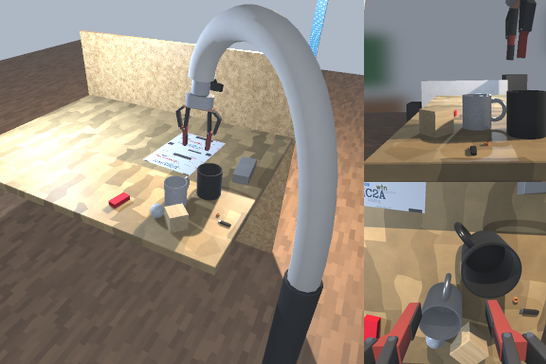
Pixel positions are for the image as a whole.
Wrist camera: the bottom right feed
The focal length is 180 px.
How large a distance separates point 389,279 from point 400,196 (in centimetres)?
15.5

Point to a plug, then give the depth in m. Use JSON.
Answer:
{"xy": [529, 311], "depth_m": 0.358}

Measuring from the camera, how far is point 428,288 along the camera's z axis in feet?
1.159

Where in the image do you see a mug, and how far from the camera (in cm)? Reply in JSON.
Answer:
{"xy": [487, 263], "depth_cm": 32.3}

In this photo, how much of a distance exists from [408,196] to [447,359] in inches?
14.40

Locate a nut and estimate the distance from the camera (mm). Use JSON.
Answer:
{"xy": [515, 300], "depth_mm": 354}

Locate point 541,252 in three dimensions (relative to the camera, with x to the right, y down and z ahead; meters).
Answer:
(0.157, -0.037, 0.315)

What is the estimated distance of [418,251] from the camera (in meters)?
0.325

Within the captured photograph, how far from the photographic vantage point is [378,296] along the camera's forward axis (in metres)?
0.366

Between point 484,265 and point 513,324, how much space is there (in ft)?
0.508

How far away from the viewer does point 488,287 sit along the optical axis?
274mm

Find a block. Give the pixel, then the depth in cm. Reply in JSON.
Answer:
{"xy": [469, 345], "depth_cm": 33.5}

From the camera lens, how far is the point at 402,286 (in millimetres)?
354

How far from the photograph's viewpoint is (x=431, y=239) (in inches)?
12.40

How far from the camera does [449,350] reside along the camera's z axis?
0.415 m

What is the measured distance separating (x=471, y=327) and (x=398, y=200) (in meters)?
0.278

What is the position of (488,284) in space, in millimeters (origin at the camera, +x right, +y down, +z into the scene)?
(55, 18, 286)

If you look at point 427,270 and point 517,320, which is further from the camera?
point 517,320

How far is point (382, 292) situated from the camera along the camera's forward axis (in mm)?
361

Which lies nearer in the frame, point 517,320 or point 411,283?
point 411,283
